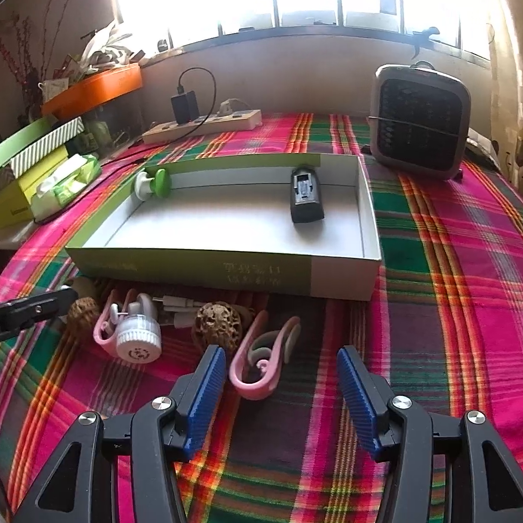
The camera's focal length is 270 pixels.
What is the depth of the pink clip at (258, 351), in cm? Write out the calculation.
Real span: about 2.3 cm
Opposite edges: (241, 343), (282, 363)
Apparent span = sqrt((282 - 241)^2 + (363 - 343)^2) = 46 px
Distance = focal length * real span / apparent span = 270 * 2.3 / 46 = 13.5 cm
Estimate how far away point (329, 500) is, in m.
0.09
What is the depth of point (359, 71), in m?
0.41
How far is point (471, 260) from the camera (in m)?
0.17
